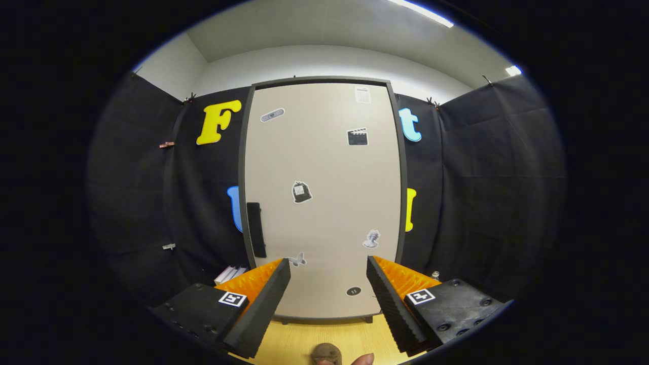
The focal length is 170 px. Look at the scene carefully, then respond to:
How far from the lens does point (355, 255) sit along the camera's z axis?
35.5 cm

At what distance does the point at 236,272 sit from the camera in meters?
0.480

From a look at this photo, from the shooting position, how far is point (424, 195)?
827 millimetres

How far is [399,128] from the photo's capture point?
0.354 metres

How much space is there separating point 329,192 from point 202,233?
2.600 feet

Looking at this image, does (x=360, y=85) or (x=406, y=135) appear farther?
(x=406, y=135)

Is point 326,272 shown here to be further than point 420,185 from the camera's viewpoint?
No

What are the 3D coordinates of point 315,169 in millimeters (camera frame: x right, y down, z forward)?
(-28, -49, 349)

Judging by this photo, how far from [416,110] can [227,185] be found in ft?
3.990

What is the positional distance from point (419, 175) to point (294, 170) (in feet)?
2.490

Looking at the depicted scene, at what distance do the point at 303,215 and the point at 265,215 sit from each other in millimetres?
85

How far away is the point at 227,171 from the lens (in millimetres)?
748

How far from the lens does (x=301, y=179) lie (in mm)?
348

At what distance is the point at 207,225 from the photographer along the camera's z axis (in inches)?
26.85

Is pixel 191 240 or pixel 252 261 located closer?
pixel 252 261

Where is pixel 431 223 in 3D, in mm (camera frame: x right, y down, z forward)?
(611, 235, 827)

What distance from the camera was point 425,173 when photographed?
0.833m
